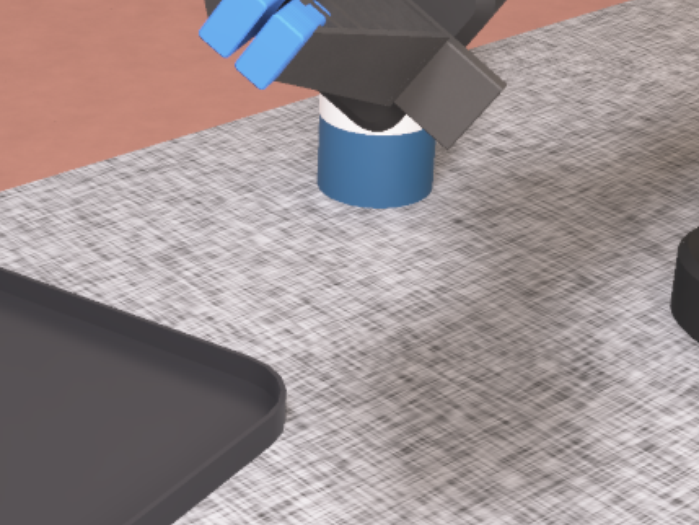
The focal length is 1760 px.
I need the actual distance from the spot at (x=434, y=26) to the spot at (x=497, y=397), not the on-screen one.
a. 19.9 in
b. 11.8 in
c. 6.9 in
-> b
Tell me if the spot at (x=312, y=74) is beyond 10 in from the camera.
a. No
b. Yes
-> b
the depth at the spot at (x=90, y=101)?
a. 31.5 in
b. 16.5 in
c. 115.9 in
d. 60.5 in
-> c
